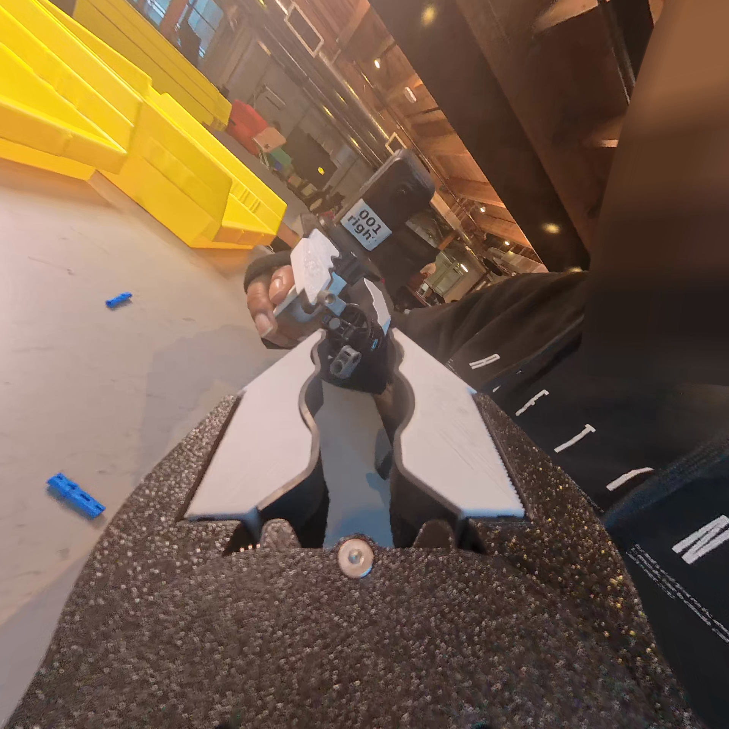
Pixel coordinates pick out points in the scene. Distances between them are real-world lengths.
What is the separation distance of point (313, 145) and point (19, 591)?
5.605 metres

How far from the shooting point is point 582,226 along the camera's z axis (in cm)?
409.6

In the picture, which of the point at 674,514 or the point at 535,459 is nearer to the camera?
the point at 535,459

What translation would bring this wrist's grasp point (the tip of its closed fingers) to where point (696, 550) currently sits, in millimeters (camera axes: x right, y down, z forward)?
(187, 119, 20)

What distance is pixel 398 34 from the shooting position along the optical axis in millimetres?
3062

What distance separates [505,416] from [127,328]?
25.0cm

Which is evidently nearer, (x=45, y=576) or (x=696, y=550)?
(x=45, y=576)

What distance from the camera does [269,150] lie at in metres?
2.762

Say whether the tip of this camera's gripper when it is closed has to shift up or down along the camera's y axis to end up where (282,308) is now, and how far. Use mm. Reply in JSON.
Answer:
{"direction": "up", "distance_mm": 24}

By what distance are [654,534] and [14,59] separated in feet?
2.171

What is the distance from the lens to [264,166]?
5.067 ft

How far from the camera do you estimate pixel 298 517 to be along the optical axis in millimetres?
71

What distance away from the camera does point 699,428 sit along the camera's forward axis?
0.199 m

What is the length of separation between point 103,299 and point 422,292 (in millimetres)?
4395

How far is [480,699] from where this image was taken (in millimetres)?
38

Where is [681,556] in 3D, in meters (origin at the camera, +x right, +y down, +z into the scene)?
(0.181, 0.109, 0.175)

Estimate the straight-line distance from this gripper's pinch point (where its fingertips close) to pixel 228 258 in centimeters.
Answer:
39.0

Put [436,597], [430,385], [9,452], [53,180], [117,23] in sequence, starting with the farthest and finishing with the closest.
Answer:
1. [117,23]
2. [53,180]
3. [9,452]
4. [430,385]
5. [436,597]

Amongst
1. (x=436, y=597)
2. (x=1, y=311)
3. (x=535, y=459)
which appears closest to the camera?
(x=436, y=597)

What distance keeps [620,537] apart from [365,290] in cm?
23.1

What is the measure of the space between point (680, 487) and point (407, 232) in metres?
1.375

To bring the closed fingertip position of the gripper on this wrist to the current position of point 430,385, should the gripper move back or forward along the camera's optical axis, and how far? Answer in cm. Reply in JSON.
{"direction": "back", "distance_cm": 5.3}

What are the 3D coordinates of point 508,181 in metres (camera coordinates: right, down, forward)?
(1.889, -2.396, 4.000)

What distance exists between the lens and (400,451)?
0.253 ft

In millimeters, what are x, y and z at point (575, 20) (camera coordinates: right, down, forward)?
(1813, -2965, 2635)

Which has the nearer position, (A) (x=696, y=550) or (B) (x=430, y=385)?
(B) (x=430, y=385)

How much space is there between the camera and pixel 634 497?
0.626 ft
